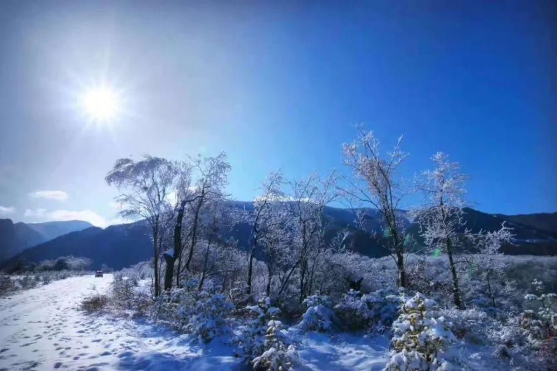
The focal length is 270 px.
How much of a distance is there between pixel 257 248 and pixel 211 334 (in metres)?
16.8

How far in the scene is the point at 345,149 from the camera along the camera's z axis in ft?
43.3

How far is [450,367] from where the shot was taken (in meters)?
3.37

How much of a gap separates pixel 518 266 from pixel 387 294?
27846 mm

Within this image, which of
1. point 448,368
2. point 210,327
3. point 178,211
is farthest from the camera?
point 178,211

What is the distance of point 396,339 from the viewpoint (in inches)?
163

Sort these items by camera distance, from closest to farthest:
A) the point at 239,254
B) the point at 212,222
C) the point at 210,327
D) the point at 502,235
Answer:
the point at 210,327, the point at 502,235, the point at 212,222, the point at 239,254

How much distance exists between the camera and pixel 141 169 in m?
15.8

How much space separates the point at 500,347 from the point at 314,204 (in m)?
10.7

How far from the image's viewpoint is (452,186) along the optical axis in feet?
45.8

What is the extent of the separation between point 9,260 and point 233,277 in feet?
214

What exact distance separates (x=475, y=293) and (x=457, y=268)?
4941 mm

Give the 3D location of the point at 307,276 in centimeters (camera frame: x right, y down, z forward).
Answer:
(178, 556, 1619)

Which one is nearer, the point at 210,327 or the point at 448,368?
the point at 448,368

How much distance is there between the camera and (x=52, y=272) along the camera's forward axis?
41812 mm

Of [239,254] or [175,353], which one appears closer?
[175,353]

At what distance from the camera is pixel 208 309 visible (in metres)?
8.11

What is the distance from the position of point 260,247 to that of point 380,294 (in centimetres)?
1859

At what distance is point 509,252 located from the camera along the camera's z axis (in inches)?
1451

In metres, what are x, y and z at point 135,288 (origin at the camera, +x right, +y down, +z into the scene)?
(-11.67, 8.38, 21.66)

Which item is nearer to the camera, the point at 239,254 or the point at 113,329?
the point at 113,329

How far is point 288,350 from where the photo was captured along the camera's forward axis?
538 centimetres

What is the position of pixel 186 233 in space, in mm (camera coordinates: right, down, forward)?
(-6532, 3434, 18859)
